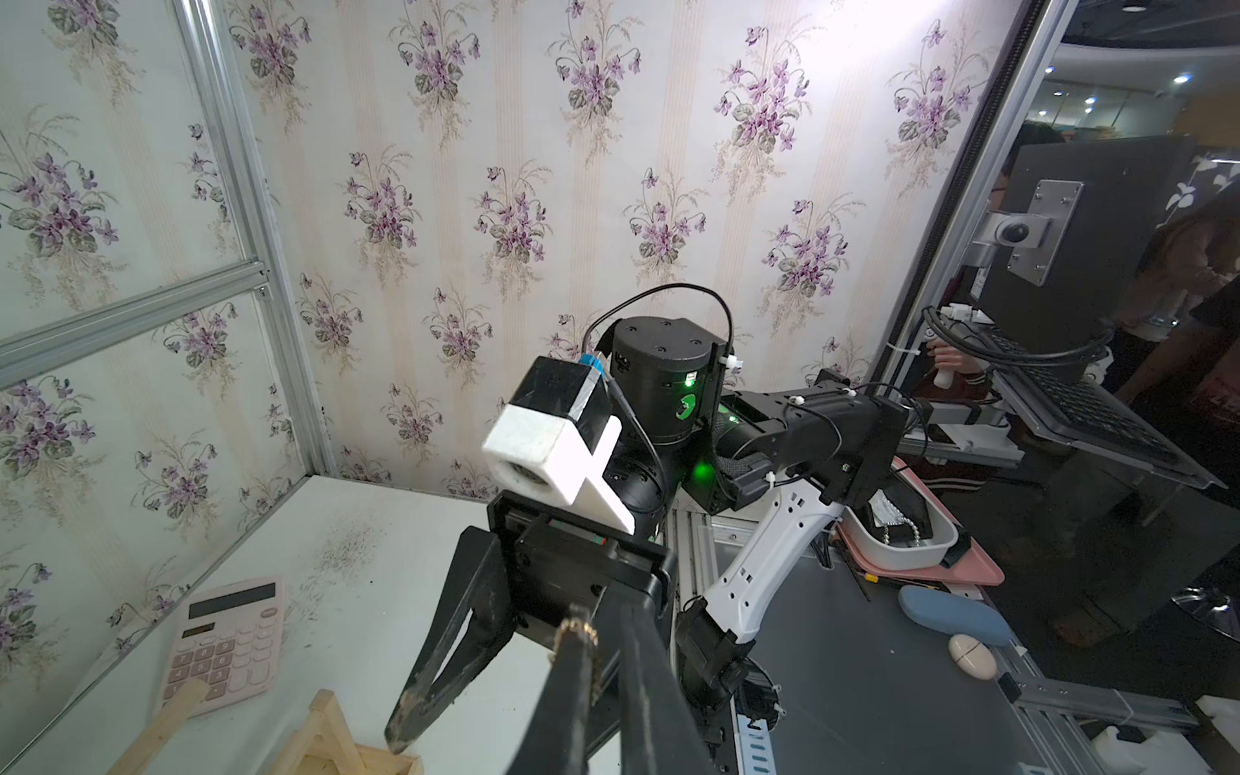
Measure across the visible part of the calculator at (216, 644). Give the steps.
Physical size ≈ 13.3 cm
Edges: (175, 638), (278, 653)
Apparent size = √((278 - 175)² + (653 - 638)²) = 104 px
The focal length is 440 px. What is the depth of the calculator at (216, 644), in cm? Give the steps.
Depth = focal length × physical size / apparent size = 440 × 13.3 / 104 = 56.3 cm
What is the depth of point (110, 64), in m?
0.510
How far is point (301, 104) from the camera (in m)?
0.634
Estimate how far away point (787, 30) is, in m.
0.538
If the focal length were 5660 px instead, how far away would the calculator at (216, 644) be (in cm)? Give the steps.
Depth = focal length × physical size / apparent size = 5660 × 13.3 / 104 = 723.8 cm
